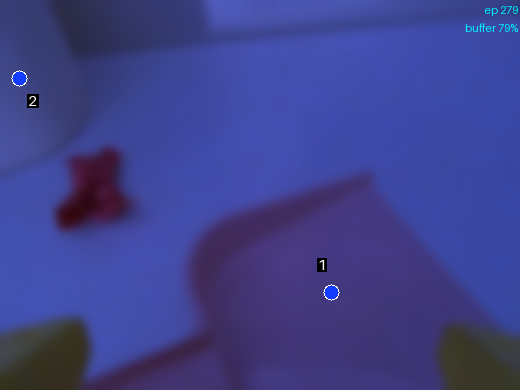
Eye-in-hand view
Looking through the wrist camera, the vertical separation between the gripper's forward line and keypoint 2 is 4.8 centimeters up.
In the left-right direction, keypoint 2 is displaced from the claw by 16.2 centimeters left.
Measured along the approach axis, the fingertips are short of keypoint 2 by 17.5 centimeters.
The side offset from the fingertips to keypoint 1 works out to 3.5 centimeters right.
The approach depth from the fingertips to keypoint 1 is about 7.2 centimeters.
